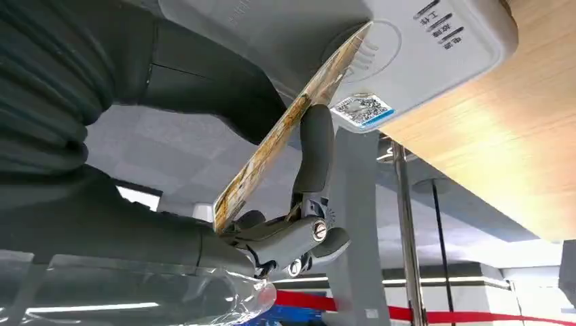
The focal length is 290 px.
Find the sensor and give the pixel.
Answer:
(421, 47)

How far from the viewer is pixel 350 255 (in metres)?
1.092

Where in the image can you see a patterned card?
(276, 137)

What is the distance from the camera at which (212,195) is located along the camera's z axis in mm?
2384
